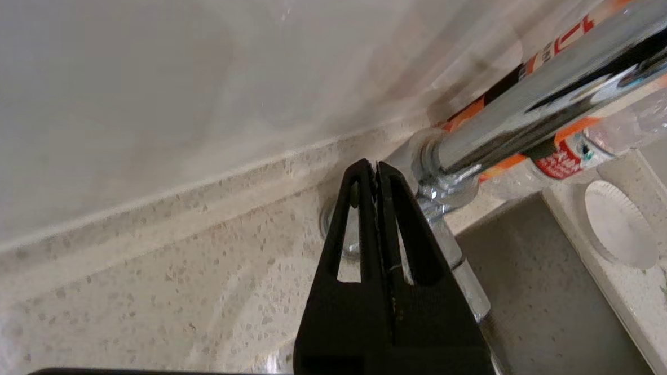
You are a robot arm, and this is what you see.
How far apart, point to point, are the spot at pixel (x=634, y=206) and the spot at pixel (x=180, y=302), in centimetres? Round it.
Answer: Around 49 cm.
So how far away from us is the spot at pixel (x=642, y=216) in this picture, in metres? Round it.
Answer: 0.42 m.
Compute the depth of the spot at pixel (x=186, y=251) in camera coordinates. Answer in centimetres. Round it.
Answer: Its depth is about 22 cm.
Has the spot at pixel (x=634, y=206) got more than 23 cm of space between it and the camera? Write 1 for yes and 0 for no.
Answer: 1
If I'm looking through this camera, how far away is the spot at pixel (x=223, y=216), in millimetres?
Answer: 229 mm, roughly.
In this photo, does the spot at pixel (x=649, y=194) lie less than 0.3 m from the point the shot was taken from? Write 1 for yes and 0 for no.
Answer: 0
